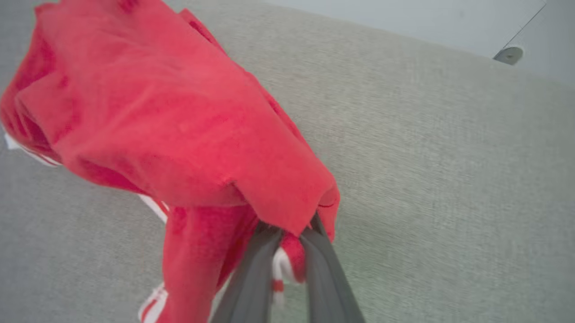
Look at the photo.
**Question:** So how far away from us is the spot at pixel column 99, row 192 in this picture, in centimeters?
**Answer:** I'd estimate 18.3 cm.

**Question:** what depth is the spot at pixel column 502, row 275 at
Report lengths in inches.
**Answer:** Around 6.7 in.

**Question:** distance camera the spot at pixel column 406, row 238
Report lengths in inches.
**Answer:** Roughly 6.9 in.

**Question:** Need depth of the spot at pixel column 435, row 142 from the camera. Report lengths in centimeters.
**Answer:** Somewhere near 20.7 cm.

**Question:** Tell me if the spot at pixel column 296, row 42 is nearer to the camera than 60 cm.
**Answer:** yes

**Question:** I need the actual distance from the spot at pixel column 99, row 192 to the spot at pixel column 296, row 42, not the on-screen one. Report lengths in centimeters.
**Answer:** Around 24.5 cm, point to point.

